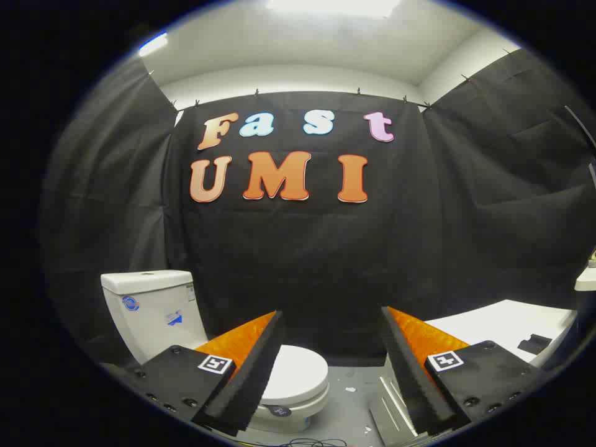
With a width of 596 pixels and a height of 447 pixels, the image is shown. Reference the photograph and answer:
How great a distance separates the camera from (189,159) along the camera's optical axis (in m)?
1.36

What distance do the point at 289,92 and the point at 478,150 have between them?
5.001ft

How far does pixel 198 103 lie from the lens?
4.971ft

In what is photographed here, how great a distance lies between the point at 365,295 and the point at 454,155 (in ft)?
3.88

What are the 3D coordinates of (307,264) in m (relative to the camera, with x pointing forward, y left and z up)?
(1.122, -0.050, -0.265)

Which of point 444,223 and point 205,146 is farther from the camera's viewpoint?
point 205,146

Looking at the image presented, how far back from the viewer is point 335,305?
1.07 m

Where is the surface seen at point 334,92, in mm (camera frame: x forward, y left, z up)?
(1327, -239, 1241)

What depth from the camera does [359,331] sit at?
1.03 metres

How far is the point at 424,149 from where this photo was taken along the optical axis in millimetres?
1123

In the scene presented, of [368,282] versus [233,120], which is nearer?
[368,282]

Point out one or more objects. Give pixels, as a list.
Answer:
- white tank (151, 310)
- toilet lid (298, 375)
- white bench (504, 323)

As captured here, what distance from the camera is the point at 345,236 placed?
1.12m

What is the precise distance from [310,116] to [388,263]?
1272mm

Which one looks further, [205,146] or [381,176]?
[205,146]

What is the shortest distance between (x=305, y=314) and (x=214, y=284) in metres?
0.62

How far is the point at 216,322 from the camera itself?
3.919 feet

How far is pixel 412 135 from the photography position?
1.16 m
